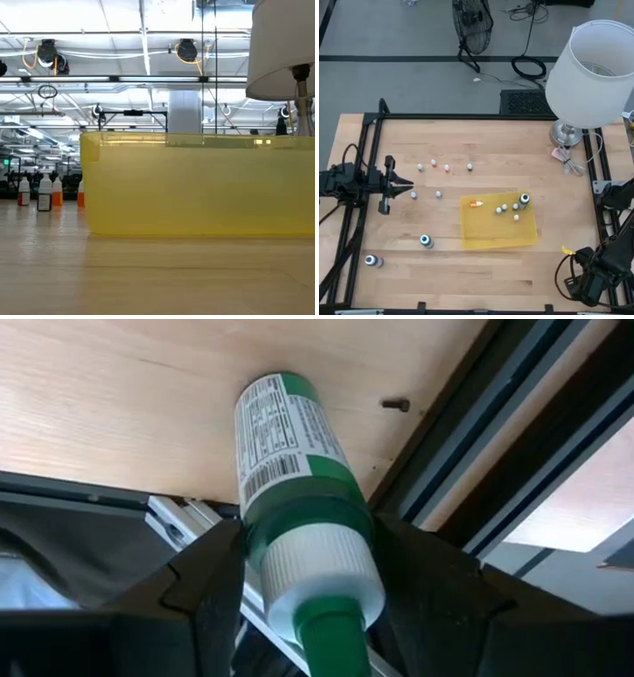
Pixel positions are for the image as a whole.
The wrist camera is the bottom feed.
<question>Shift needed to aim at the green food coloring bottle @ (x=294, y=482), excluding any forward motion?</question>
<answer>Left: 5 mm and up: 15 mm.</answer>
